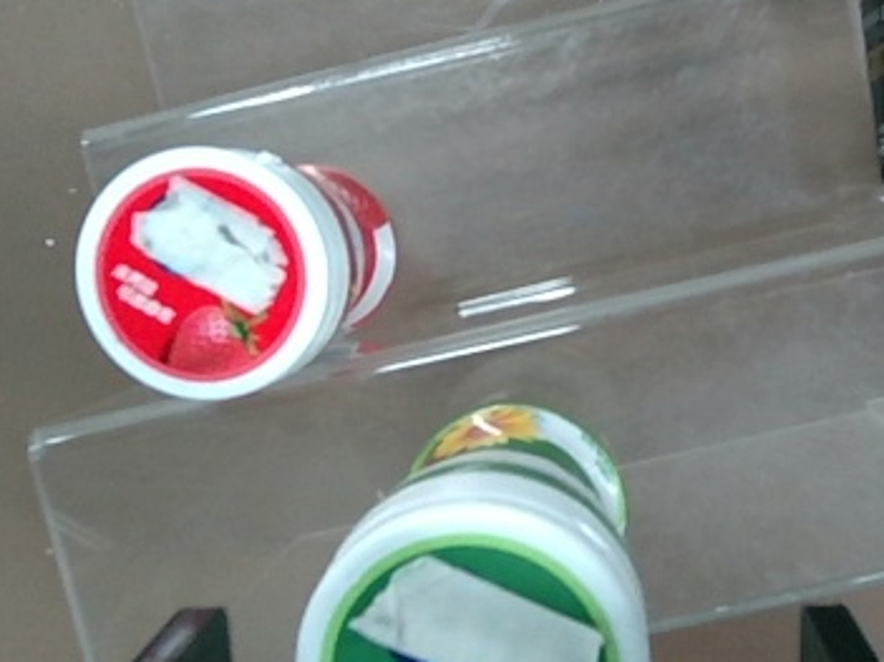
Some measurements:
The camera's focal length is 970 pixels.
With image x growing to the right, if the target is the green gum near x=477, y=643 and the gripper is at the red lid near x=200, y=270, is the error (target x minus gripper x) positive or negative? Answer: Positive
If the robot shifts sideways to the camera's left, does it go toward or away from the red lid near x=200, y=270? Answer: Toward
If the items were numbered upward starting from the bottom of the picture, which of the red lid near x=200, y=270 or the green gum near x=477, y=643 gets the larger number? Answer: The red lid
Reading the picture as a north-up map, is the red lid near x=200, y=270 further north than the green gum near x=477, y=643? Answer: Yes
